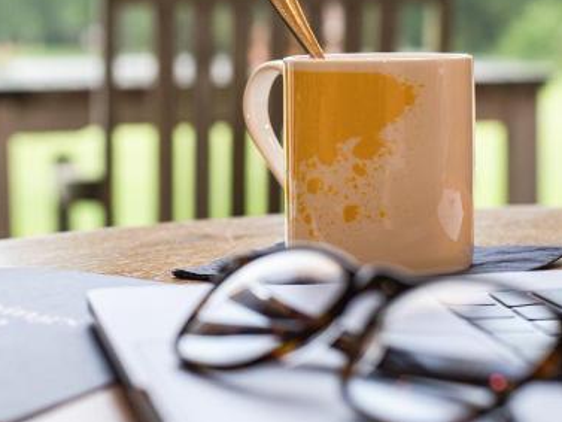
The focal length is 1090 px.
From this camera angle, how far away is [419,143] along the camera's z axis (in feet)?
1.78

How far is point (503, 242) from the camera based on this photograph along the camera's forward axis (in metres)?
0.67

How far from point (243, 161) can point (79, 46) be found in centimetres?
663

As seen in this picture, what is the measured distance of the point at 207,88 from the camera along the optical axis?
144 centimetres

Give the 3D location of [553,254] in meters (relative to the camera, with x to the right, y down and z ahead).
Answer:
(0.15, 0.02, 0.61)

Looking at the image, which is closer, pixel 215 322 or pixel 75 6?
pixel 215 322

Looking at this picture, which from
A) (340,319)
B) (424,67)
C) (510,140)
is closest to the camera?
(340,319)

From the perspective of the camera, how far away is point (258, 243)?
669mm

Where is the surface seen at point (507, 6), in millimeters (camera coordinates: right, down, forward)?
(1664, -1502, 8038)

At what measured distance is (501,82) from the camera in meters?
2.00

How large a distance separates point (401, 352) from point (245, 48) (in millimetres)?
1051

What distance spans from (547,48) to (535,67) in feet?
20.0

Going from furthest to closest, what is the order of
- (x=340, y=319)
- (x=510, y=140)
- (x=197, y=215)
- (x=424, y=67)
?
(x=510, y=140)
(x=197, y=215)
(x=424, y=67)
(x=340, y=319)

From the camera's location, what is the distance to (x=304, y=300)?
1.24 feet

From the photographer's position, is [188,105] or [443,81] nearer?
[443,81]

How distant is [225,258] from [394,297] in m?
0.27

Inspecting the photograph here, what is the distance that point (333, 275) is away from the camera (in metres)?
0.37

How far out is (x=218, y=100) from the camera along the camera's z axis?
63.7 inches

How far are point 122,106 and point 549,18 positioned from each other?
6532 millimetres

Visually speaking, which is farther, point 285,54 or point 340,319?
point 285,54

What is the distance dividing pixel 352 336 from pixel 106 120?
1.13m

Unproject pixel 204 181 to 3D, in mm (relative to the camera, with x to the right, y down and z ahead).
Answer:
(-95, -37, 1349)

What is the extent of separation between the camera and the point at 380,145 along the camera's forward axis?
1.77ft
